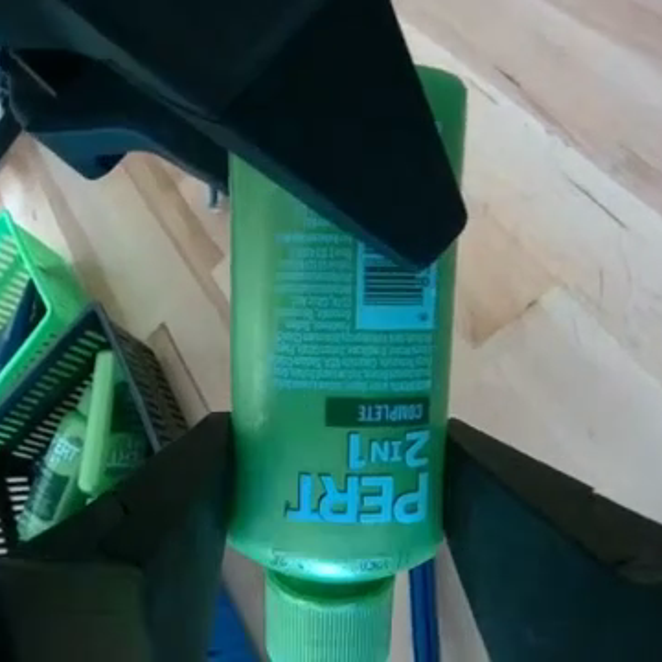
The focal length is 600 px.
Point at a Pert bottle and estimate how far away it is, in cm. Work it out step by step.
Position in the image: (341, 315)
Opposite edges: (234, 409), (445, 409)
Apparent size = 445 - 234 = 211 px
Actual size ≈ 3.4 cm
Distance from the camera = focal length · actual size / apparent size = 600 · 3.4 / 211 = 9.7 cm
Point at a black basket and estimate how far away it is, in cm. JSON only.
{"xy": [2, 447], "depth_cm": 38.2}
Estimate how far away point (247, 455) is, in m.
0.095
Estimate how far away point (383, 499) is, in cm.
9.0
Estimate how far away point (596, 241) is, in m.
0.249
